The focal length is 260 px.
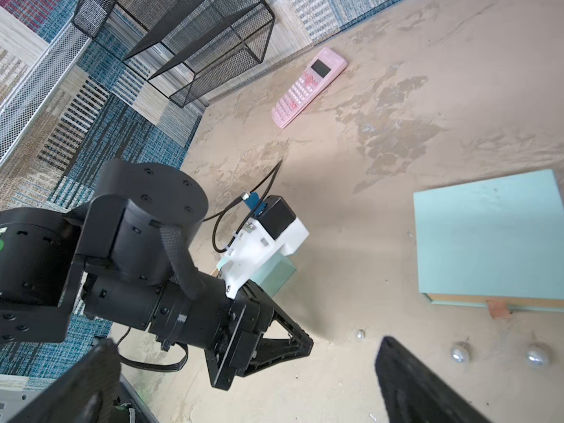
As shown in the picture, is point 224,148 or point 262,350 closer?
point 262,350

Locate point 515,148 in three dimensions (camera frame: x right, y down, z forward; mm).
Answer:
(221, -56, 286)

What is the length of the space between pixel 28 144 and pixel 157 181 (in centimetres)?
64.6

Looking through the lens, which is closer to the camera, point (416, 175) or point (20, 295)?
point (20, 295)

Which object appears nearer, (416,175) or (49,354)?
(416,175)

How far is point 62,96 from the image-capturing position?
596 mm

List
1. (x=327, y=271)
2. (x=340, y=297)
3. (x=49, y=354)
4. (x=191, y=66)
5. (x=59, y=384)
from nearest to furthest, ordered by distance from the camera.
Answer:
1. (x=59, y=384)
2. (x=340, y=297)
3. (x=327, y=271)
4. (x=49, y=354)
5. (x=191, y=66)

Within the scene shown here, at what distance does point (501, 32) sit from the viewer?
34.8cm

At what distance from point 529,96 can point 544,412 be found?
0.262 m

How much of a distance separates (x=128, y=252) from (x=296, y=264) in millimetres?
248

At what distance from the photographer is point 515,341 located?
230 mm

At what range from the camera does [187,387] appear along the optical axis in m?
0.395

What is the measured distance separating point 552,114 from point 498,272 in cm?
16.5

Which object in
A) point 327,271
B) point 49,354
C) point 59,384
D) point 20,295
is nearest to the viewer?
point 59,384

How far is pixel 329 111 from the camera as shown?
47.0cm

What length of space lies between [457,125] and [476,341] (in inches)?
8.36

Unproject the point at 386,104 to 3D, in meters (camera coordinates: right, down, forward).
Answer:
(0.147, -0.144, 0.403)

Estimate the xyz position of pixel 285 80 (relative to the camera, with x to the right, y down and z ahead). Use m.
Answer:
(0.004, -0.279, 0.608)

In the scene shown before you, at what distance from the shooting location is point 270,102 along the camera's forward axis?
60.5 cm

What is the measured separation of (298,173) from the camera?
45.2 cm

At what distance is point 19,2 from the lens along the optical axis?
52.5 cm

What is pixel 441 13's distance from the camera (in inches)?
16.40

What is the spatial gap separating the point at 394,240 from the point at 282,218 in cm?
14.4
